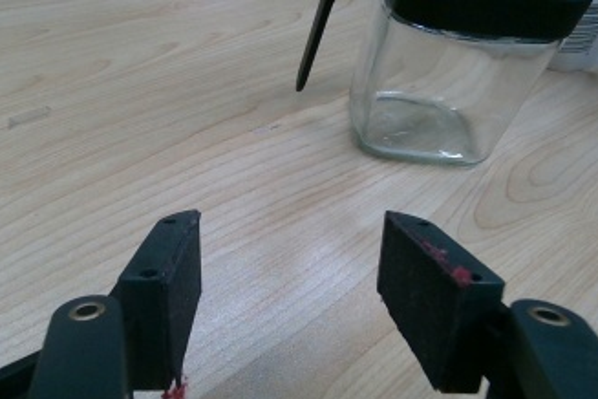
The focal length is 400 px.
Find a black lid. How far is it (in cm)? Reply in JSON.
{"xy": [522, 19], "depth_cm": 14.8}
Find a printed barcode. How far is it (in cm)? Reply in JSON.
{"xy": [576, 46], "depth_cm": 27.4}
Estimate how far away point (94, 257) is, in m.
0.153
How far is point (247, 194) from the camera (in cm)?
18.2
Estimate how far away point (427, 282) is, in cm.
7.9
